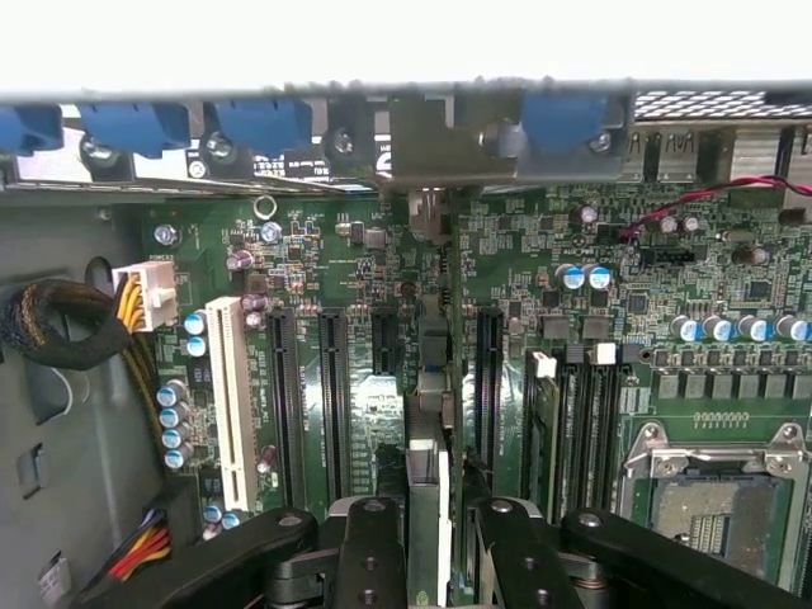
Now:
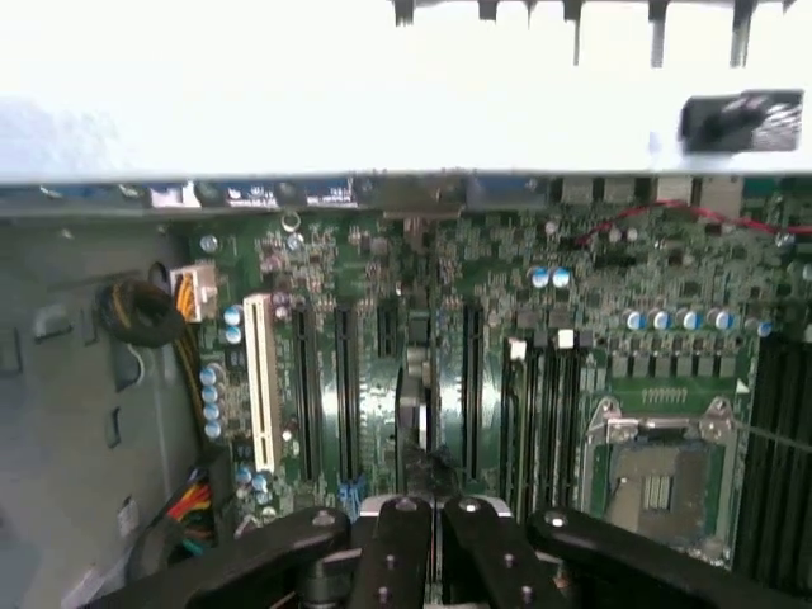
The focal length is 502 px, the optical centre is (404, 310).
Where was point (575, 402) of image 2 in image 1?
[613, 428]
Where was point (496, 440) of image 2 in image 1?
[516, 474]
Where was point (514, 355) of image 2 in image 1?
[541, 373]
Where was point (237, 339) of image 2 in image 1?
[201, 351]
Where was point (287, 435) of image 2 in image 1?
[263, 466]
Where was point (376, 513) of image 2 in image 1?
on the gripper
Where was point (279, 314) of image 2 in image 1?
[251, 320]
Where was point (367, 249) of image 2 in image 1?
[359, 241]
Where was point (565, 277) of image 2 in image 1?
[604, 276]
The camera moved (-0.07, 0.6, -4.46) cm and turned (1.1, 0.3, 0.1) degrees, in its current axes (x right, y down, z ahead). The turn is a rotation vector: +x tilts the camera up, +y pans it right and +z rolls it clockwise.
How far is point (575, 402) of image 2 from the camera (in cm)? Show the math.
Same point in image 1: (613, 428)
Lens distortion: small
Without the rotation = (613, 428) rotated by (-1.1, -0.3, -0.1) degrees = (611, 438)
Shift in x = 611 − 575 = 36 px
Pixels from centre = 611 − 404 = 207 px
Depth = (focal length × move right − pixels from centre × move ahead) / shift = (502 × (-0.07) − 207 × (-4.46)) / 36 = (-35.14 − (-923.22)) / 36 = 888.08 / 36 = 24.7 cm
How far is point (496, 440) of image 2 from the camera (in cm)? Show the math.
Same point in image 1: (516, 474)
Lens distortion: small
Without the rotation = (516, 474) rotated by (-1.1, -0.3, -0.1) degrees = (514, 484)
Shift in y = 484 − 440 = 44 px
Pixels from centre = 484 − 310 = 174 px
Depth = (focal length × move down − pixels from centre × move ahead) / shift = (502 × 0.6 − 174 × (-4.46)) / 44 = (301.2 − (-776.04)) / 44 = 1077.24 / 44 = 24.5 cm
